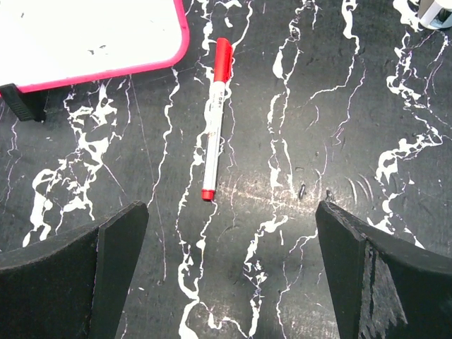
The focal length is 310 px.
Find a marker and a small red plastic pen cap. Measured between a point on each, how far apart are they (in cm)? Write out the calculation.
Marker: at (215, 107), depth ~ 25.6 cm
Small red plastic pen cap: at (223, 63), depth ~ 26.3 cm
Gap across the image ~ 4.1 cm
Depth gap = 26.3 - 25.6 = 0.7 cm
Total distance = sqrt(gap across the image**2 + depth gap**2) = sqrt(4.1**2 + 0.7**2) = 4.2 cm
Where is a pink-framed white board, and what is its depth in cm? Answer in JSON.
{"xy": [39, 45], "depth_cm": 22.5}
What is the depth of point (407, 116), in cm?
25.4
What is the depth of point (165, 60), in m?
0.236
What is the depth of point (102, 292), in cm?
10.1
